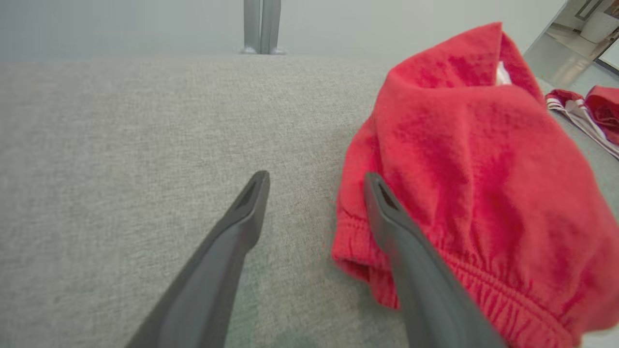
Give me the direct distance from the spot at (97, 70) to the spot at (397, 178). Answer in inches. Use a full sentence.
The estimated distance from the spot at (397, 178) to the spot at (97, 70) is 9.6 inches.
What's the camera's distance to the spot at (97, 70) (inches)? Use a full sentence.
The camera sees the spot at (97, 70) at a depth of 7.3 inches.
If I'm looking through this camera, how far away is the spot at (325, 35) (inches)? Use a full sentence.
Looking through the camera, the spot at (325, 35) is about 22.1 inches away.
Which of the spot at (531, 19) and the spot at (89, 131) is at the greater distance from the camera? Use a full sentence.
Of the spot at (531, 19) and the spot at (89, 131), the camera is farther from the spot at (531, 19).
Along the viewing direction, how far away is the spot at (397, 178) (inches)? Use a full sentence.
As far as I can tell, the spot at (397, 178) is 4.0 inches from the camera.
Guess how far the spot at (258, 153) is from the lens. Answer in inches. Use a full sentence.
The distance between the camera and the spot at (258, 153) comes out to 6.1 inches.
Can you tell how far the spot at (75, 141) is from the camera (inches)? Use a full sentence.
The spot at (75, 141) lies at roughly 5.3 inches from the camera.
